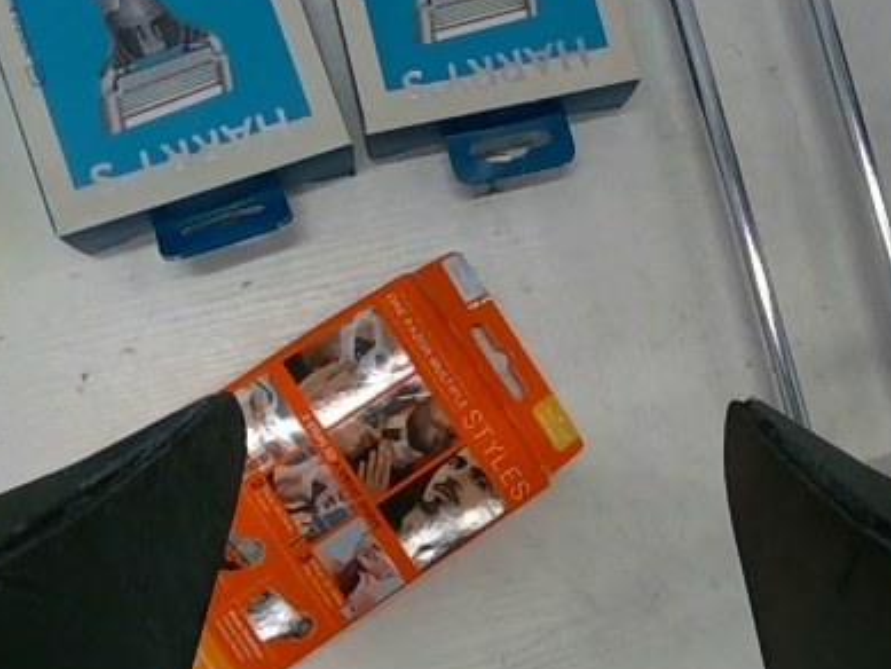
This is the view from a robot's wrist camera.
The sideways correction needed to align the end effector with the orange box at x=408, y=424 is 3.7 centimeters left.
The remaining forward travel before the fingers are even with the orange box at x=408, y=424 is 9.8 centimeters.
